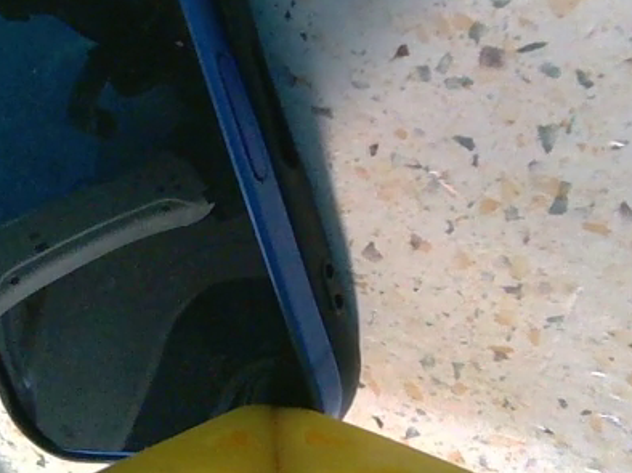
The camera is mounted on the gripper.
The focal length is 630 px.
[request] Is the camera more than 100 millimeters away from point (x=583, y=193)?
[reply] no
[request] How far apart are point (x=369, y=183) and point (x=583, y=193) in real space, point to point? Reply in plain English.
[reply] Point (x=369, y=183) and point (x=583, y=193) are 29 millimeters apart.
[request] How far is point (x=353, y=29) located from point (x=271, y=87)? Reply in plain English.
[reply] A straight line from point (x=353, y=29) to point (x=271, y=87) would be 15 millimeters long.
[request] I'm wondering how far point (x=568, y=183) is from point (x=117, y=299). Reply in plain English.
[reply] The distance of point (x=117, y=299) from point (x=568, y=183) is about 73 millimeters.
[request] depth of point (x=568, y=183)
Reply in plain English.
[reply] Point (x=568, y=183) appears at a camera distance of 85 millimeters.
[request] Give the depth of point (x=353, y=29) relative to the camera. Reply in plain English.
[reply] Point (x=353, y=29) sits 87 millimeters from the camera.
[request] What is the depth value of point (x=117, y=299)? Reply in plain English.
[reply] Point (x=117, y=299) is at a depth of 106 millimeters.
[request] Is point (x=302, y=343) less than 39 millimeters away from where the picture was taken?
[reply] no
